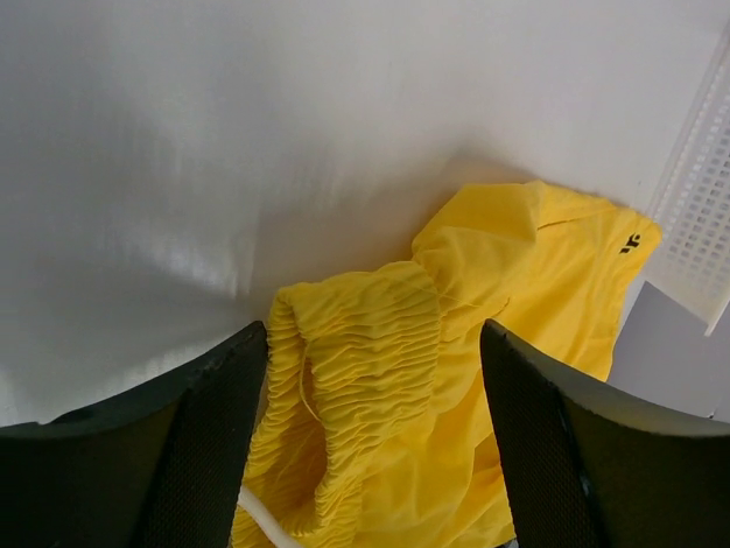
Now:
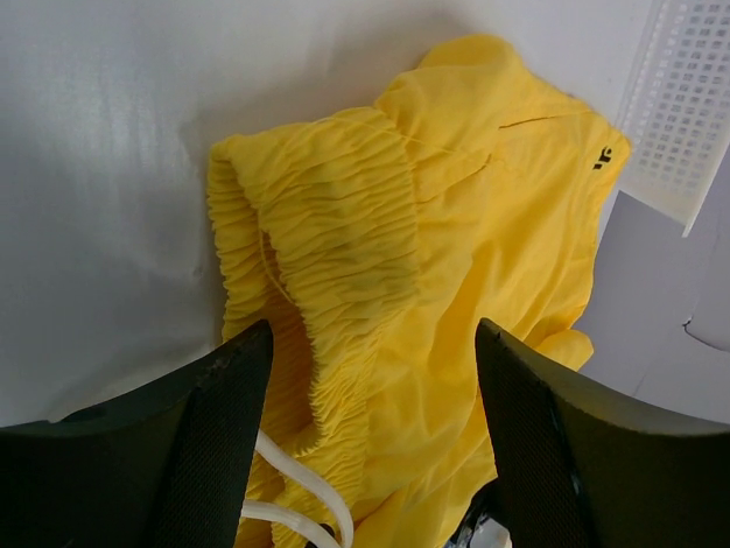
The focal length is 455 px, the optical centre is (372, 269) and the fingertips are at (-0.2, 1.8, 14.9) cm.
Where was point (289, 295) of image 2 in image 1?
[317, 413]
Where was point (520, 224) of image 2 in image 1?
[533, 314]
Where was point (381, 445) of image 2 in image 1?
[372, 524]
